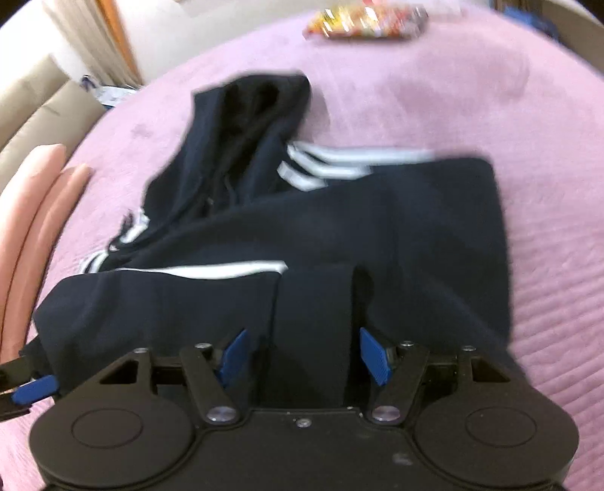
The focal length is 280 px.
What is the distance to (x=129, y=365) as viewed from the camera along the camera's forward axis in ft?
0.243

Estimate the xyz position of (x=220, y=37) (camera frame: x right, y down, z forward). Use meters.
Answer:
(-0.545, -1.422, 1.281)

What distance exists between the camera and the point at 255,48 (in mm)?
657

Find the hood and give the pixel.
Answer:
(245, 113)

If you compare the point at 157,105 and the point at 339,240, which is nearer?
the point at 339,240

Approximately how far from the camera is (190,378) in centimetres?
6.9

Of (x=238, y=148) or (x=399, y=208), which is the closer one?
(x=399, y=208)

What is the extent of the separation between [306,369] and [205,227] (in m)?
0.165

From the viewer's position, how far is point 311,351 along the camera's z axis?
0.137m

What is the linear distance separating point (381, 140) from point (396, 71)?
192mm

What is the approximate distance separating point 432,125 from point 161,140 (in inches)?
19.43

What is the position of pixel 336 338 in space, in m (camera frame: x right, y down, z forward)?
(0.015, 0.038, 0.137)

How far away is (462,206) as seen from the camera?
181 mm

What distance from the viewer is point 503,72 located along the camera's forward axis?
285 mm

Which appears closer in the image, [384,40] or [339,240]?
[339,240]

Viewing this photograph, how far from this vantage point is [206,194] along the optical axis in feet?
0.940

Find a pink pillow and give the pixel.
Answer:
[34,211]

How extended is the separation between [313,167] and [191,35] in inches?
72.26

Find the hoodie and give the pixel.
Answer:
(377, 226)

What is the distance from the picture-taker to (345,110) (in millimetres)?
319
